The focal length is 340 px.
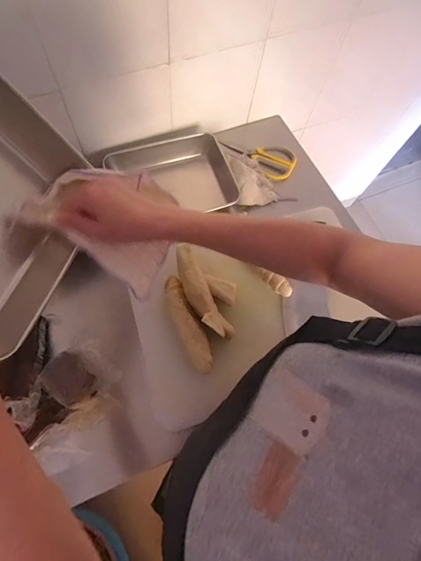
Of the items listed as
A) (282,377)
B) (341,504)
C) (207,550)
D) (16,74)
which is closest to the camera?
(341,504)

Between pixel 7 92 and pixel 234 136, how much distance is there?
54.6 cm

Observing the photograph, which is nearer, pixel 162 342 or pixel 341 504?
pixel 341 504

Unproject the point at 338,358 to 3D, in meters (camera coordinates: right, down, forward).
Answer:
(0.084, 0.050, 0.234)

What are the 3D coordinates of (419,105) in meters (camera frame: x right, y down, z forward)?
(0.685, -0.584, 1.099)

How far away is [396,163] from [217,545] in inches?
76.75

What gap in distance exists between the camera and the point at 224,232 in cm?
36.8

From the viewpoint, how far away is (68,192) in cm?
39.1

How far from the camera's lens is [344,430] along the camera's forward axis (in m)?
0.198

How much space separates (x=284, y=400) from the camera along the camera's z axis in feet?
0.779

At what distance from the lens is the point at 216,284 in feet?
1.974

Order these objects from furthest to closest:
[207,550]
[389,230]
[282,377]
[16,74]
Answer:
[389,230] > [16,74] > [282,377] > [207,550]

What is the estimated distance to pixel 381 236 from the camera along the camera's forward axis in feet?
5.629

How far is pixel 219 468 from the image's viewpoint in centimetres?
23.1

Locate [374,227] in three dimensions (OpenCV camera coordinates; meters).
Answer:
(0.801, -0.270, 1.684)

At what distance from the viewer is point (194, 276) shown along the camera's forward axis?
57.9cm

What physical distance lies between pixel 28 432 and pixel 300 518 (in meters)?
0.455

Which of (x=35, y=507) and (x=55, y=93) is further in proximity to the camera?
(x=55, y=93)

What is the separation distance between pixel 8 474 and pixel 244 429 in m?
0.180

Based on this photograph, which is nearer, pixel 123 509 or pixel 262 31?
pixel 123 509

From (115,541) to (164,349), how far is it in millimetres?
264

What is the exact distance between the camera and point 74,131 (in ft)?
2.001

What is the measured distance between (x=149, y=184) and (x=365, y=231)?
5.073 feet
